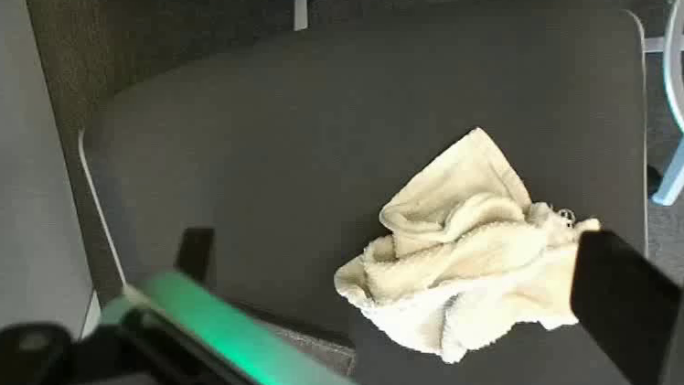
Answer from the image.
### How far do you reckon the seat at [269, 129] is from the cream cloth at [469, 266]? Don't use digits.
Two hundred nine millimetres

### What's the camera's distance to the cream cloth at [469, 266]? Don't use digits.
Five hundred ninety-three millimetres

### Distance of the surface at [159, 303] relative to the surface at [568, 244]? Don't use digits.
Five hundred seventy-five millimetres

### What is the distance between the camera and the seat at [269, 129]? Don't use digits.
Five hundred forty-three millimetres

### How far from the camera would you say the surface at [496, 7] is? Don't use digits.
Six hundred millimetres

